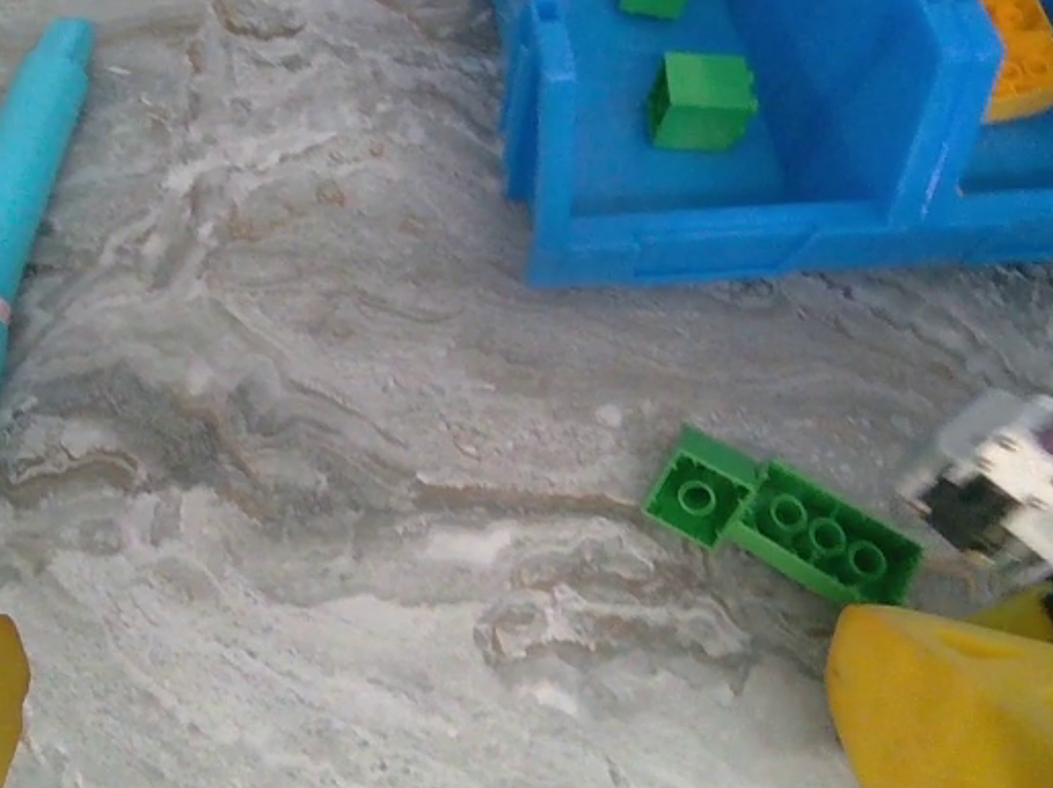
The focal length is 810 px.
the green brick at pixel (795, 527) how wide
0.036 m
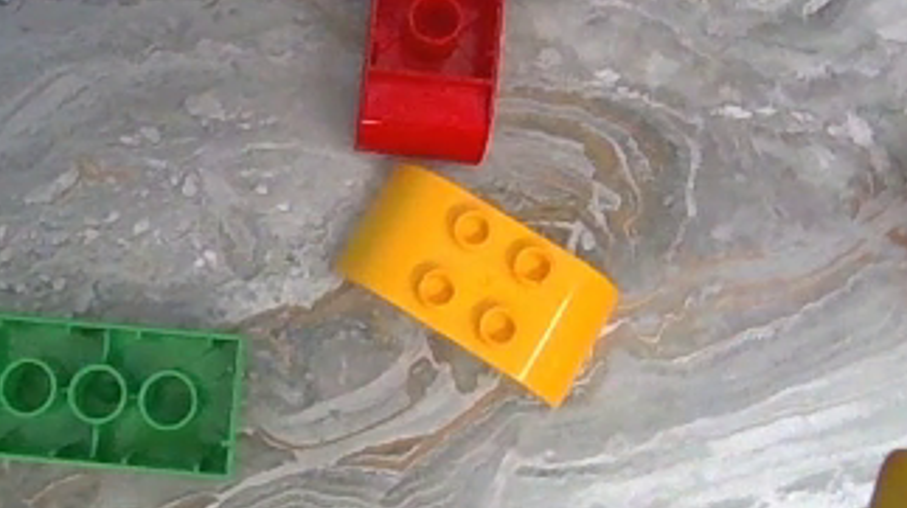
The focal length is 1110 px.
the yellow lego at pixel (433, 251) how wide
0.031 m
